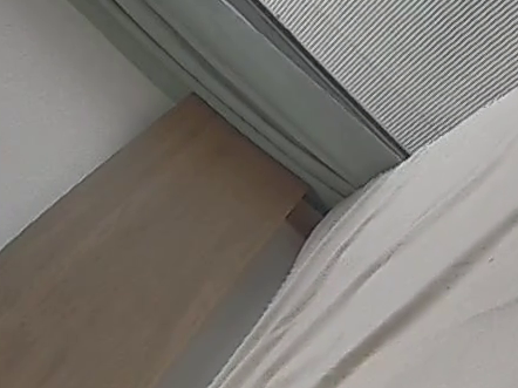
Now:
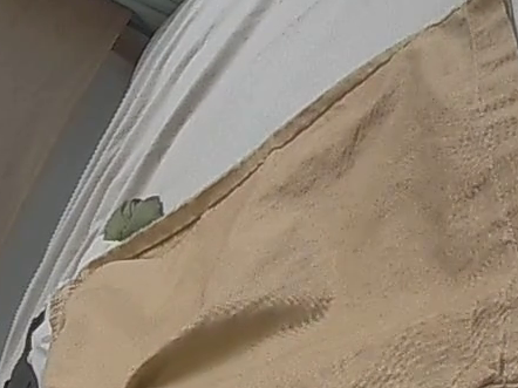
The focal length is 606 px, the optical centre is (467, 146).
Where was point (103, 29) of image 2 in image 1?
[279, 199]
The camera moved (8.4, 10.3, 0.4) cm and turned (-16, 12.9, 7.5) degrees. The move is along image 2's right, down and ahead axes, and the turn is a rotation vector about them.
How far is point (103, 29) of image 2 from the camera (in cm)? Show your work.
Match in image 1: (279, 199)
Lens distortion: too large to triangulate
Depth by eye ≈ 131.4 cm
